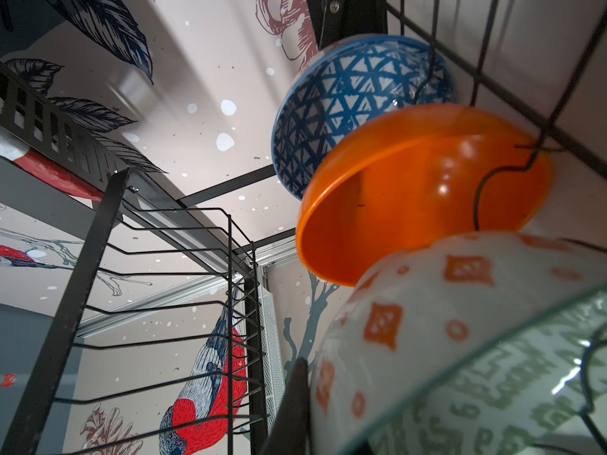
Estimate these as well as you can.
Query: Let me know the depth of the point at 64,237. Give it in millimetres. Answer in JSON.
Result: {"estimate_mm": 544}
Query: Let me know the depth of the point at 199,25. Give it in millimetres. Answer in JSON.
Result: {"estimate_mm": 309}
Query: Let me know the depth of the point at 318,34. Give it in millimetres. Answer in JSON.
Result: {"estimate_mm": 169}
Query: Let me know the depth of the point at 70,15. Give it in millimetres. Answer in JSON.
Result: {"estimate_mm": 286}
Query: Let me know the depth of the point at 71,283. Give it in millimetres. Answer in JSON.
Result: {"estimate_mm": 154}
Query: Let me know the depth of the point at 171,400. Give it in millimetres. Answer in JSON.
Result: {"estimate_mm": 656}
